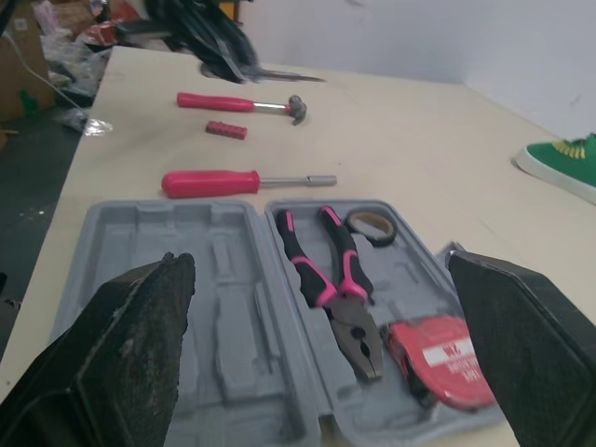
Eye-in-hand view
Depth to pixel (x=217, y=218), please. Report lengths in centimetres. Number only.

28.4

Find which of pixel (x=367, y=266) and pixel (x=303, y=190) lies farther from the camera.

pixel (x=303, y=190)

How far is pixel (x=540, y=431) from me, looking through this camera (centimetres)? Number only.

6.4

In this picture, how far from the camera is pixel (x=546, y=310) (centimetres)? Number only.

6.3

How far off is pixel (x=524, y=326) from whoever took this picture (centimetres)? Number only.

6.7

